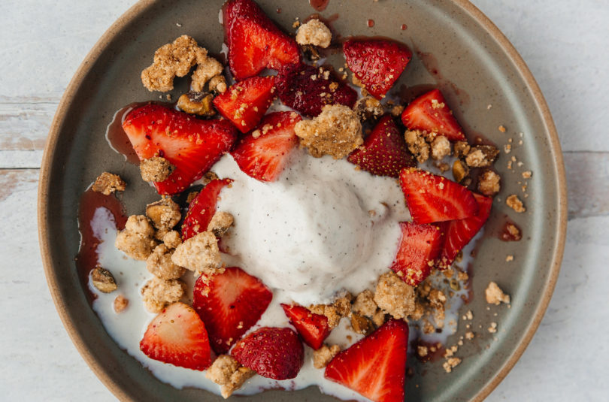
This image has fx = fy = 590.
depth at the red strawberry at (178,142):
0.216 m
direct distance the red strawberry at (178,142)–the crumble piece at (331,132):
0.057 m
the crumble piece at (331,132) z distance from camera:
0.205 m
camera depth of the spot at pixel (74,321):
0.222 m
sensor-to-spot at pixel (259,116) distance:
0.219 m
